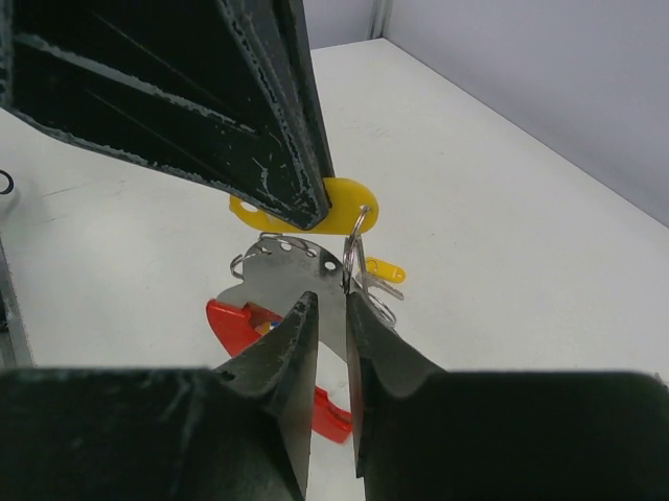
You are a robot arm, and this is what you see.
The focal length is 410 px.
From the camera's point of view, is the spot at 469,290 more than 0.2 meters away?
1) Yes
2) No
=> 1)
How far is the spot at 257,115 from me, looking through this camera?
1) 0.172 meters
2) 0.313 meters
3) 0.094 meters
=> 3)
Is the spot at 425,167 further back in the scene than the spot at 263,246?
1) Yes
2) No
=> 1)
